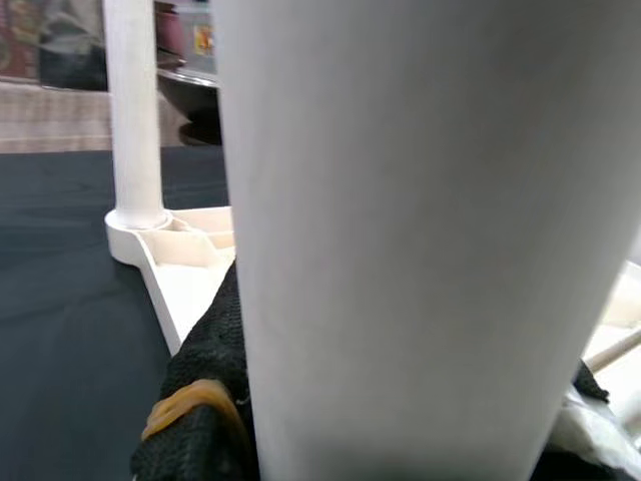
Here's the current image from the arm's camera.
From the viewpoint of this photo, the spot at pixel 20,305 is 9 in away.
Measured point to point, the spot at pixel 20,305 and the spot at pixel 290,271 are 9 in apart.
